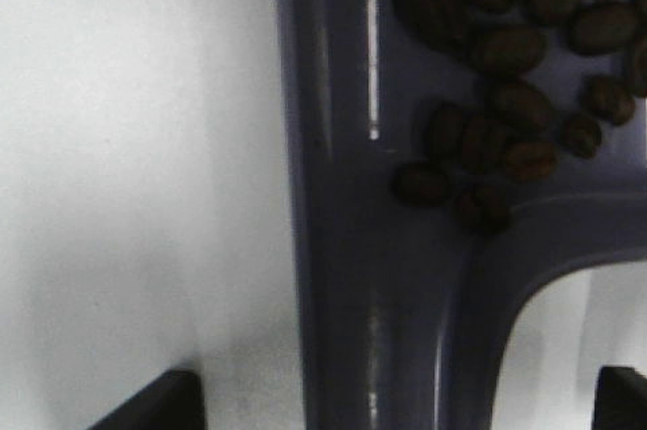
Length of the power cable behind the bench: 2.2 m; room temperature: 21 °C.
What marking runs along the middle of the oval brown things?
A lengthwise groove or crease

What is the coffee bean at (533, 57)'s position relative to the fingertips, in the tool frame?
1.0 in right, 2.4 in up, 0.8 in forward

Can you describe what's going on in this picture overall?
A dark, purplish-grey plastic tray or container sits on a pale surface, with a cluster of dark brown coffee beans in its upper right part. Two dark gripper fingertips poke in at the bottom edge, on either side of part of the container. The image is a bit grainy and dimly lit.

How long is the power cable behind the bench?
The power cable behind the bench is 2.2 m long.

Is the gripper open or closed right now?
The gripper is open, with a wide gap between its two dark fingertips.

